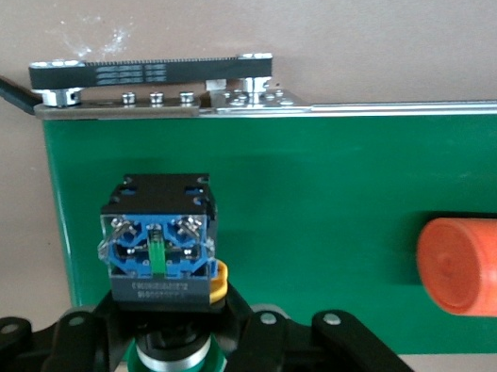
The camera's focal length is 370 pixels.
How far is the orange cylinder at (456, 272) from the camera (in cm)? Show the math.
True size ≈ 4.5 cm
Edge pixels: (456, 218), (456, 314)
Size in the image = 314 - 218 = 96 px
Depth = focal length · true size / size in the image = 370 · 4.5 / 96 = 17.3 cm
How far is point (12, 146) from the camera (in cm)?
25.3
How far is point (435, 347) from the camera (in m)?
0.215
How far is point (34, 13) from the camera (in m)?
0.227
